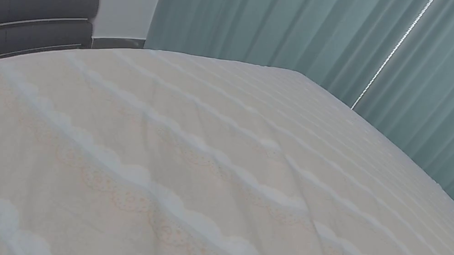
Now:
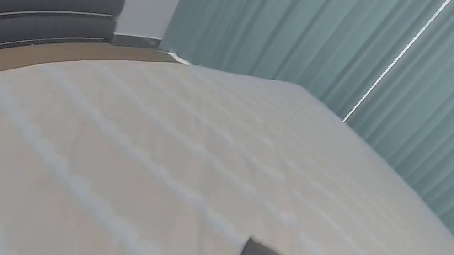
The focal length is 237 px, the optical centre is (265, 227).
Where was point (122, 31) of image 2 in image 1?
[101, 34]
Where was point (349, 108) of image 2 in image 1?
[355, 95]
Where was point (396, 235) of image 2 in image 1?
out of view
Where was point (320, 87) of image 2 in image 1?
[320, 73]
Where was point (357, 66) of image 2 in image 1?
[360, 48]
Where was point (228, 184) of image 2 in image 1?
[191, 247]
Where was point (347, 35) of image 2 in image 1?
[346, 15]
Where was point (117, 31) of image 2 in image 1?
[95, 34]
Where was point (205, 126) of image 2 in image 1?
[156, 126]
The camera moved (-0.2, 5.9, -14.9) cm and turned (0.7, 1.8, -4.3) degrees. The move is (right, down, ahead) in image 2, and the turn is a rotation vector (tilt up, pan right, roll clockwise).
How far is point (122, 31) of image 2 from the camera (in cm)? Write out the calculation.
In image 1: (101, 34)
Lens distortion: too large to triangulate
Depth ≈ 124.0 cm
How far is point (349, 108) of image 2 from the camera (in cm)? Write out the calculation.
In image 1: (355, 95)
Lens distortion: too large to triangulate
Depth ≈ 143.4 cm
